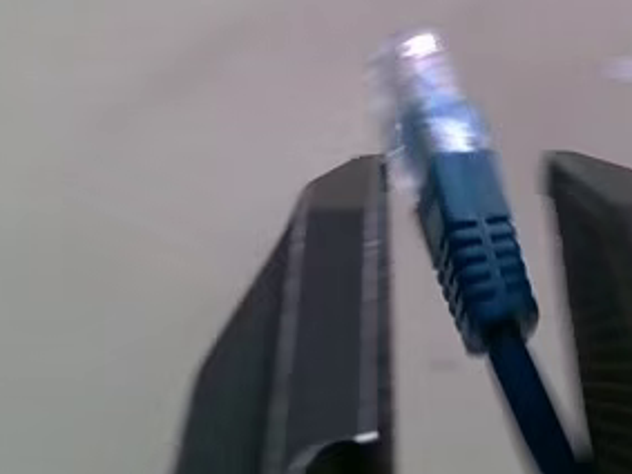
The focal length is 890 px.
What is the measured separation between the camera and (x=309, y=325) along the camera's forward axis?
6.9 cm

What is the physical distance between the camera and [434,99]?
0.352ft

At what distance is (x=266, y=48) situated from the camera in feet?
0.507

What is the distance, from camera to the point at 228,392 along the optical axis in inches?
2.67

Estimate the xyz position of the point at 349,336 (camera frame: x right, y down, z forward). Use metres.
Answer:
(0.003, 0.007, 0.068)

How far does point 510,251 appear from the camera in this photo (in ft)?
0.305

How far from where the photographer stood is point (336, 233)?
7.9 cm

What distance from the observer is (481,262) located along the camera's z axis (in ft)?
0.301

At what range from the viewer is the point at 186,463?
65 mm
